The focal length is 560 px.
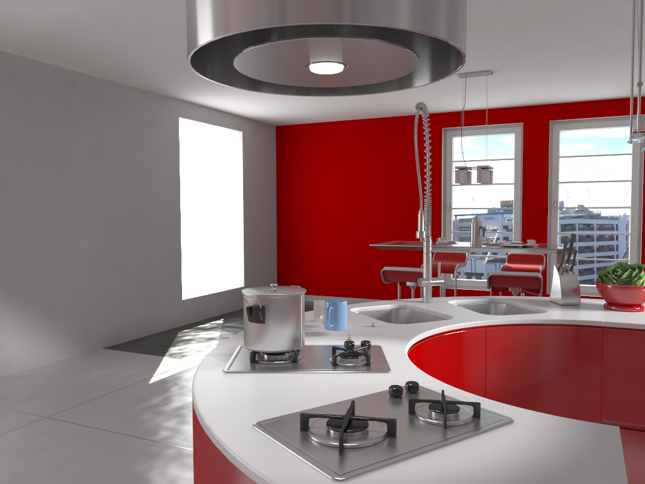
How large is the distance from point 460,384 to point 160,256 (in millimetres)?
4613

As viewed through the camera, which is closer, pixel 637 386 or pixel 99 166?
pixel 637 386

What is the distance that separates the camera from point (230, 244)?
772 centimetres

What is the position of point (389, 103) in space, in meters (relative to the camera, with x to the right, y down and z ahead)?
(0.80, -1.65, 6.62)

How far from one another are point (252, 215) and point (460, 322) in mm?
5871

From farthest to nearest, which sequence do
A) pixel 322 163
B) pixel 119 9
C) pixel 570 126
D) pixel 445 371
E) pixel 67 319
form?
pixel 322 163, pixel 570 126, pixel 67 319, pixel 119 9, pixel 445 371

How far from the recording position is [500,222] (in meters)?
7.16

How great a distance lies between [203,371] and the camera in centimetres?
151

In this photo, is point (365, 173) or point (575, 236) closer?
point (575, 236)

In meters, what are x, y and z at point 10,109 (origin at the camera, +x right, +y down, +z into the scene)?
(-2.52, -1.07, 4.51)

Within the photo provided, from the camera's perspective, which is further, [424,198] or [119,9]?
[424,198]

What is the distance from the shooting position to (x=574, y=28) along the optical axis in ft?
12.9

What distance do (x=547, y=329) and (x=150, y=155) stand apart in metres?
4.80

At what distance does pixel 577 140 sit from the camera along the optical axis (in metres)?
6.73

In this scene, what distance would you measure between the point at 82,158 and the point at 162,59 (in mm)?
1245

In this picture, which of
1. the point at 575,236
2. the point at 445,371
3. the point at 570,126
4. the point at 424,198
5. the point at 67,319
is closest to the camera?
the point at 445,371

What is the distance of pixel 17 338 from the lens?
4.61 m

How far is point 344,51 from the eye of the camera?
1208 millimetres

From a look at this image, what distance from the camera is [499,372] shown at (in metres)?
2.24

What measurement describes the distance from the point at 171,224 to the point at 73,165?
143 centimetres

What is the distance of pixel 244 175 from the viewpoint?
25.0 ft

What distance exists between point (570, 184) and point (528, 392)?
5.20m

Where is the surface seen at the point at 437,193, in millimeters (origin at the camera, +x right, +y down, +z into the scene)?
(1515, -635, 7362)
